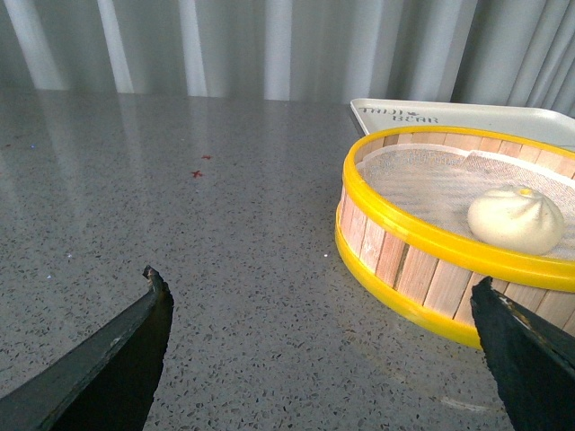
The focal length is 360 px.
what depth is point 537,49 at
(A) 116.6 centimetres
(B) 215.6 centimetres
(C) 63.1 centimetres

(C) 63.1 centimetres

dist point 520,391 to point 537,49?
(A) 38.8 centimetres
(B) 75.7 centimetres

(B) 75.7 centimetres

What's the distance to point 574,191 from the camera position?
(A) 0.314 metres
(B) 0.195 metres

(A) 0.314 metres

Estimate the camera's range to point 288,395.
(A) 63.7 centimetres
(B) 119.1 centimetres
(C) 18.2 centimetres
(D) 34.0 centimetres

(C) 18.2 centimetres

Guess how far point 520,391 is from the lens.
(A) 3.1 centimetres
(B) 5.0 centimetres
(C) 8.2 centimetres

(C) 8.2 centimetres

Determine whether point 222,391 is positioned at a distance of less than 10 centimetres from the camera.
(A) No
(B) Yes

(A) No

